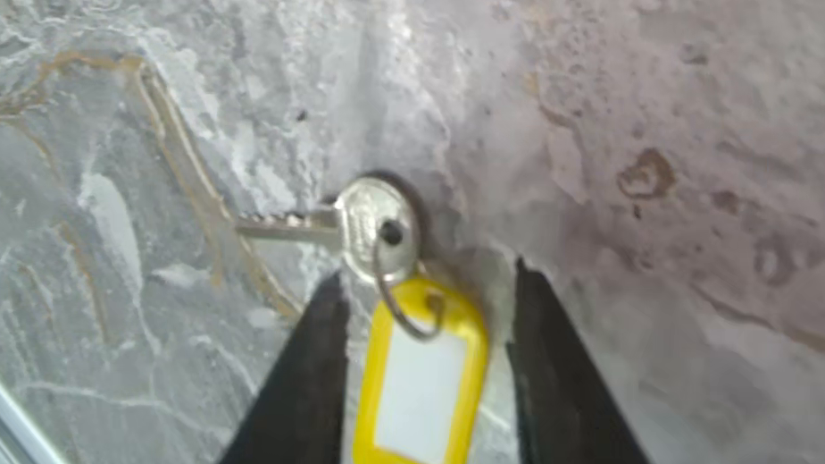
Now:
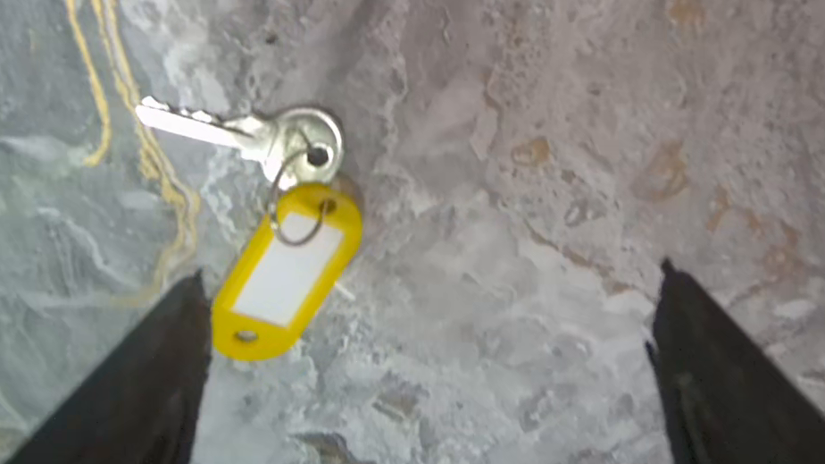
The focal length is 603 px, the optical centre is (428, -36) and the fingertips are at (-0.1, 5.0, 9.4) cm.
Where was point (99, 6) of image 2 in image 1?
[174, 129]
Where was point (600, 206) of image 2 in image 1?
[811, 241]
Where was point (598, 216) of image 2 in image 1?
[818, 260]
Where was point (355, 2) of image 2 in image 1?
[356, 48]
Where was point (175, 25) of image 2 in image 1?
[228, 128]
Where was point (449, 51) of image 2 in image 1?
[474, 68]
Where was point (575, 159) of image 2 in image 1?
[723, 171]
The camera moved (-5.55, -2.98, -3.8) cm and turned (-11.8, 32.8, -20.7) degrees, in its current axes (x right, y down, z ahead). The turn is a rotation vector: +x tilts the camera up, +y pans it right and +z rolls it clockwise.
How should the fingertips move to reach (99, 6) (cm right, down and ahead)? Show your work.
In image 1: (174, 129)
Lens distortion: small
With the camera's turn undone = (174, 129) rotated by (11.8, -32.8, 20.7) degrees = (-486, -187)
Parallax in x = -486 − 99 = -585 px
Pixels from centre = -486 − 428 = -914 px
Depth = (focal length × move right − pixels from centre × move ahead) / parallax = (603 × (-5.55) − (-914) × (-3.8)) / (-585) = (-3346.65 − 3473.2) / (-585) = -6819.85 / (-585) = 11.7 cm
Right of the camera = (x − centre x) × depth / focal length = (99 − 428) × 11.7 / 603 = -6.4 cm
Down from the camera = (y − centre y) × depth / focal length = (6 − (-36)) × 11.7 / 603 = 0.8 cm
From the fingertips = (right, down, depth) − fingertips = (-6.4, 0.8, 11.7) − (-0.1, 5.0, 9.4) = (-6.3, -4.2, 2.3) cm
Is that point where the fingertips would close? no
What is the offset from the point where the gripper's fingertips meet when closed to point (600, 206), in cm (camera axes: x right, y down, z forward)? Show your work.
In image 1: (811, 241)
Lens distortion: small
With the camera's turn undone = (811, 241) rotated by (11.8, -32.8, 20.7) degrees = (343, 116)
Parallax in x = 343 − 600 = -257 px
Pixels from centre = 343 − 428 = -85 px
Depth = (focal length × move right − pixels from centre × move ahead) / parallax = (603 × (-5.55) − (-85) × (-3.8)) / (-257) = (-3346.65 − 323) / (-257) = -3669.65 / (-257) = 14.3 cm
Right of the camera ≈ 4.1 cm
Down from the camera ≈ 5.4 cm
From the fingertips = (right, down, depth) − fingertips = (4.1, 5.4, 14.3) − (-0.1, 5.0, 9.4) = (4.2, 0.4, 4.9) cm
Is that point where the fingertips would close? no
